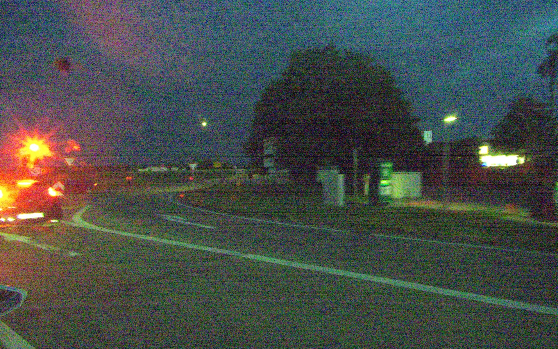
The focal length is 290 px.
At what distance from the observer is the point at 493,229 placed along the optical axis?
8.54 meters

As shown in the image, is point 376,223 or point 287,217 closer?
point 376,223

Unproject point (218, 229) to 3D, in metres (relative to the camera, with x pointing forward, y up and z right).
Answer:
(8.85, -1.49, -1.89)

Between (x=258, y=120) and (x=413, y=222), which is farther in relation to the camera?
(x=258, y=120)

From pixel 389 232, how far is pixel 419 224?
1.42 meters

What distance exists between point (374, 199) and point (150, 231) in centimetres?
1043

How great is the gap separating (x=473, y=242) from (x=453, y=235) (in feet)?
1.84

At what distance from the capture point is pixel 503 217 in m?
10.7

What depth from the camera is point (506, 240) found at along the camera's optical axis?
7.05 meters

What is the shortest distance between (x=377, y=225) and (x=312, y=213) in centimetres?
314

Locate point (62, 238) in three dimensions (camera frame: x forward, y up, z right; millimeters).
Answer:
(7272, -1443, -5535)

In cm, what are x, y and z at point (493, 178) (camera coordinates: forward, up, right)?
(2672, 15, 2004)

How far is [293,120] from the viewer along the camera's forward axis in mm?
27162

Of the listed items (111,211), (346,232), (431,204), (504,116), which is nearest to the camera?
(346,232)

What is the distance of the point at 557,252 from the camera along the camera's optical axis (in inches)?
243

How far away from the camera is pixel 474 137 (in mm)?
30528

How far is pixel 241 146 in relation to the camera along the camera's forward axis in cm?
3322

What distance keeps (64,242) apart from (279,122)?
2089cm

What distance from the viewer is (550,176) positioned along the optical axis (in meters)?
9.17

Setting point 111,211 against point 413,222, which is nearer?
point 413,222

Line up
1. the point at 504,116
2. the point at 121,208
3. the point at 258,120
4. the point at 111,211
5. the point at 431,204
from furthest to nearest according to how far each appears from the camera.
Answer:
the point at 504,116 > the point at 258,120 > the point at 431,204 > the point at 121,208 > the point at 111,211

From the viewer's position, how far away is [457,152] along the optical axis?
100 ft

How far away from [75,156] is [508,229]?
76.8ft
